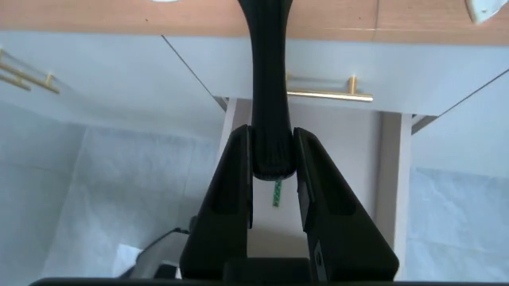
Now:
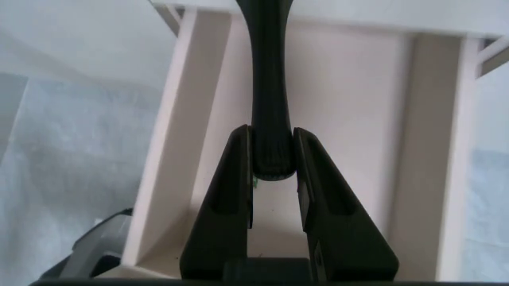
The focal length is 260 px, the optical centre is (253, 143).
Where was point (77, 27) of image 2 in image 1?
[160, 108]
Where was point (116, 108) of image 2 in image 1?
[158, 146]
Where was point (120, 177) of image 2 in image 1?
[163, 203]
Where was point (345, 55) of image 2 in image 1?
[336, 114]
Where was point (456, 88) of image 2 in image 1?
[400, 143]
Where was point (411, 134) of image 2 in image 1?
[383, 168]
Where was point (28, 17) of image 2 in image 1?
[129, 103]
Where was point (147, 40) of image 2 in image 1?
[205, 115]
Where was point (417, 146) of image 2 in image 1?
[386, 177]
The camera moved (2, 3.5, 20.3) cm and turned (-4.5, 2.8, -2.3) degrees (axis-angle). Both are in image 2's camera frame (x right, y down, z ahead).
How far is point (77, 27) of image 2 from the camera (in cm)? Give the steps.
Same point in image 1: (160, 108)
Lens distortion: small
With the camera's turn undone = (160, 108) rotated by (4.5, -2.8, 2.3) degrees = (146, 82)
Parallax in x = 146 − 77 = 69 px
Pixels from centre = 146 − 253 = -107 px
Depth = (focal length × move right − pixels from centre × move ahead) / parallax = (260 × 2 − (-107) × 20.3) / 69 = (520 − (-2172.1)) / 69 = 2692.1 / 69 = 39.0 cm
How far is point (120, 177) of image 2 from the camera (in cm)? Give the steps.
Same point in image 1: (163, 203)
Lens distortion: small
With the camera's turn undone = (163, 203) rotated by (4.5, -2.8, 2.3) degrees = (148, 179)
Parallax in x = 148 − 120 = 28 px
Pixels from centre = 148 − 253 = -105 px
Depth = (focal length × move right − pixels from centre × move ahead) / parallax = (260 × 2 − (-105) × 20.3) / 28 = (520 − (-2131.5)) / 28 = 2651.5 / 28 = 94.7 cm
